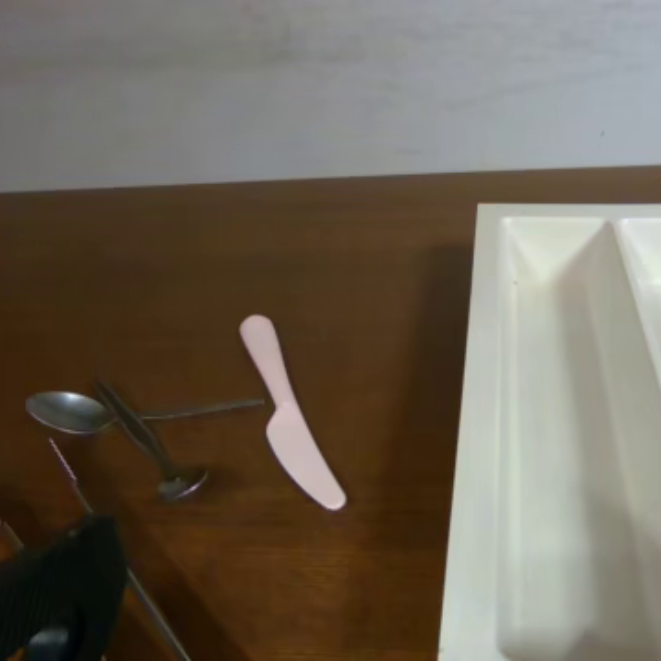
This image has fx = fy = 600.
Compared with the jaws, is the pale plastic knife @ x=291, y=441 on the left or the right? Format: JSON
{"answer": "left"}
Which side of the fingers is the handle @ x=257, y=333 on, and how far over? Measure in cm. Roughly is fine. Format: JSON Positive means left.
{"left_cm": 10}
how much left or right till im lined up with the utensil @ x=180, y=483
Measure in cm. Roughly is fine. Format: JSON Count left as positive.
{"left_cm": 12}
